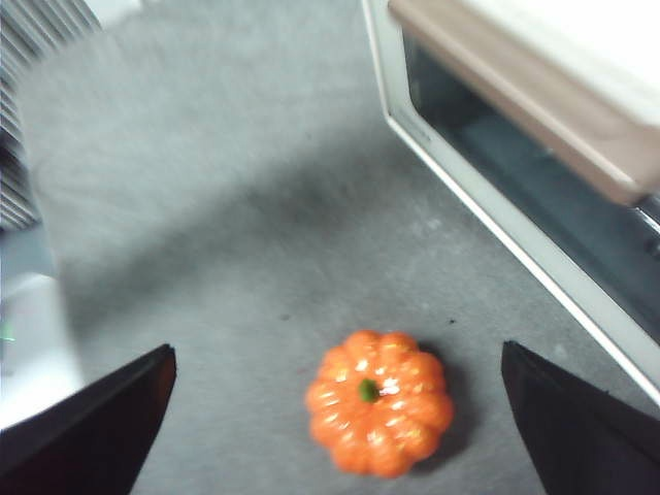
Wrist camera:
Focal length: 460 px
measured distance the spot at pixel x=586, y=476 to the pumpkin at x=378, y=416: 7 in.
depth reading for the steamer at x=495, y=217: 12 in.
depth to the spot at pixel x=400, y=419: 10 in.
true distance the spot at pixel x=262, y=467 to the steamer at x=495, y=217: 9 in.
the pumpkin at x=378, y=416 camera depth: 10 in.
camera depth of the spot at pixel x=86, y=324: 15 in.
